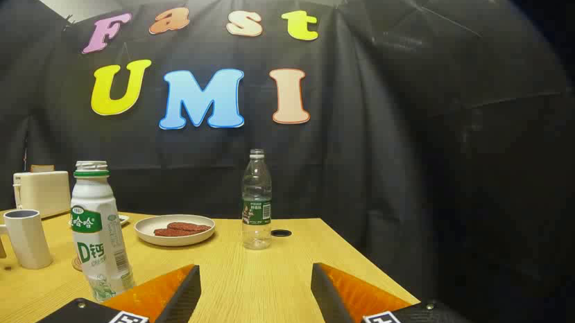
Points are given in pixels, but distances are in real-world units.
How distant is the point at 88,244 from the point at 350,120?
3.015ft

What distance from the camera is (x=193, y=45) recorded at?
0.883 metres

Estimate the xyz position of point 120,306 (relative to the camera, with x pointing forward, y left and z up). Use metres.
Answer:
(0.062, 0.076, -0.077)

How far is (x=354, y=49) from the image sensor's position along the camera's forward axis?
35.53 inches

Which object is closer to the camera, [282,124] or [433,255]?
[433,255]

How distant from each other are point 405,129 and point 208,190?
771mm

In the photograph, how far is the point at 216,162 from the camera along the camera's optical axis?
0.869 m

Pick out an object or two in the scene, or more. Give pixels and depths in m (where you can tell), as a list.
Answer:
- white toaster (41, 193)
- plate (174, 230): 0.454 m
- small dark cap (281, 233): 0.531 m
- clear water bottle (256, 199)
- round coaster (78, 264)
- wooden table (262, 308): 0.204 m

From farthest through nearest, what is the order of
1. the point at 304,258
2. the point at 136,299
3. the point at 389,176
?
the point at 389,176 > the point at 304,258 > the point at 136,299

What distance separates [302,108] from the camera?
949 millimetres

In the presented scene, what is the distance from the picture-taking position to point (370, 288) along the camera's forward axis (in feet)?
0.332

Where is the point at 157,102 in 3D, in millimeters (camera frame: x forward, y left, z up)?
(836, 545, 303)

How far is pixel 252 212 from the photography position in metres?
0.420

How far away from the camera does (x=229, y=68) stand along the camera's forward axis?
0.905 meters

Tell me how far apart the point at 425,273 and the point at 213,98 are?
3.493ft

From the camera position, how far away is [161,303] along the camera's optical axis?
7.7 cm

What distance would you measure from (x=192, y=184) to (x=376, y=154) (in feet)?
2.345
